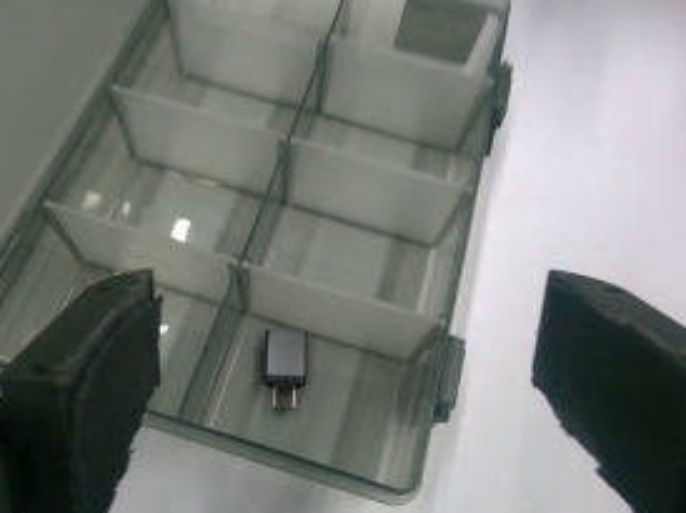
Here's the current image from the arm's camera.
Checking: how far is the small grey metal adapter from my camera right now? Roughly is fine. Answer in a sentence. Answer: Its depth is about 185 mm.
I'd like to know the width of the small grey metal adapter. Roughly is fine. Tell me briefly. Answer: Somewhere near 14 mm.
Okay, and how long is the small grey metal adapter? Roughly is fine. Tell me briefly. Answer: Best guess, 27 mm.
